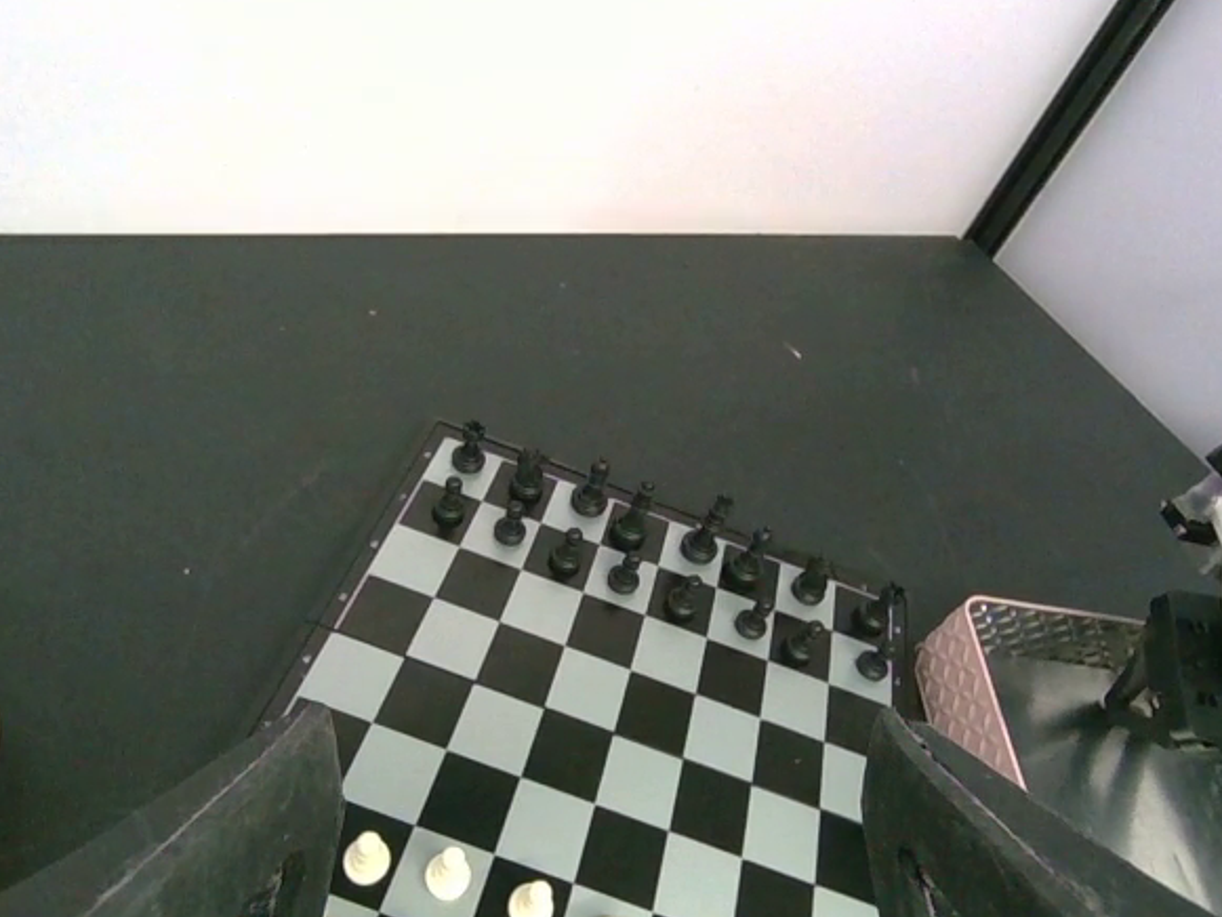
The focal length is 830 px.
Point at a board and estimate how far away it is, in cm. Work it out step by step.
Location: (608, 751)
Edges: (274, 701), (890, 701)
Span in pixels = 890 - 274 = 616 px
True span: about 27.8 cm
Distance from the camera = focal length * true span / span in pixels = 830 * 27.8 / 616 = 37.5 cm
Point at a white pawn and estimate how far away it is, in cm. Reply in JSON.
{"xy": [528, 903], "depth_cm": 28.8}
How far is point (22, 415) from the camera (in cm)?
39.9
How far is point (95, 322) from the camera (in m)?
0.450
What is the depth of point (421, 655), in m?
0.352
